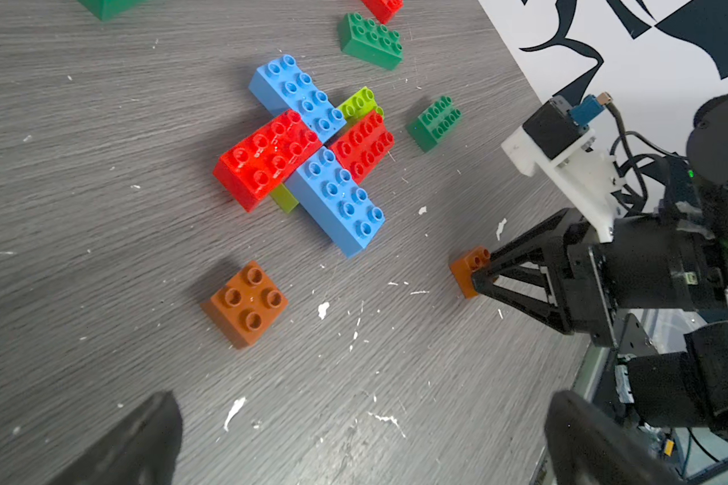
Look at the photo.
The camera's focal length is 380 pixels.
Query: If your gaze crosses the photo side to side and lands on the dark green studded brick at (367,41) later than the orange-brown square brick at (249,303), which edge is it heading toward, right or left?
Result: right
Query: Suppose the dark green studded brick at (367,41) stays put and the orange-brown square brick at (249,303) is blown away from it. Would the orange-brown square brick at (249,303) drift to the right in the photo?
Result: no
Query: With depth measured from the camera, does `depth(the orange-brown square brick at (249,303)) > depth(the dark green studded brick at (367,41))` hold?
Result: no
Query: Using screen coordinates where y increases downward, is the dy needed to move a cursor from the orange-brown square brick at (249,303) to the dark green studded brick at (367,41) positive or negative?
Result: negative
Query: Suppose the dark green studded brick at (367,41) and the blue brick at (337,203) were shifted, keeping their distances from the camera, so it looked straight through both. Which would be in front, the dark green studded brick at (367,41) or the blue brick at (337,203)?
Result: the blue brick
